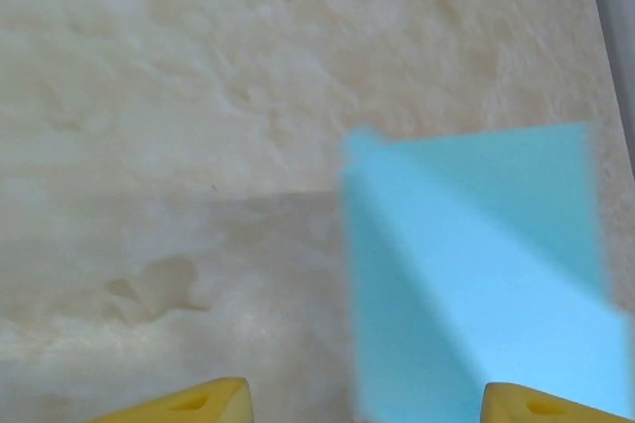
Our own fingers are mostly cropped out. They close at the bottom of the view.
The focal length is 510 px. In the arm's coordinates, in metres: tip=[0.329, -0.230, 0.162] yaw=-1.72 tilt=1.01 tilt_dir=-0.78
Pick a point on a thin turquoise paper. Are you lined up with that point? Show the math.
Thin turquoise paper: at (479, 275)
Going straight down, the gripper lands at: (105, 388)
Offset right in the picture ≈ 0.065 m
Offset up in the picture ≈ 0.036 m
Picture right, in the arm's axes = (cos(yaw), sin(yaw)) = (cos(-1.72), sin(-1.72)) = (-0.149, -0.989)
Picture up, in the arm's axes = (-sin(yaw), cos(yaw)) = (0.989, -0.149)
Move = offset right × picture right + offset up × picture up = 0.065 × (-0.149, -0.989) + 0.036 × (0.989, -0.149) = (0.026, -0.070) m
Target = tip + move = (0.329, -0.230) + (0.026, -0.070) = (0.355, -0.300) m
Distance to move = √(0.026² + (-0.070)²) = 0.075 m
Lined up (within 0.02 m)? 0.075 ≥ 0.02, so no
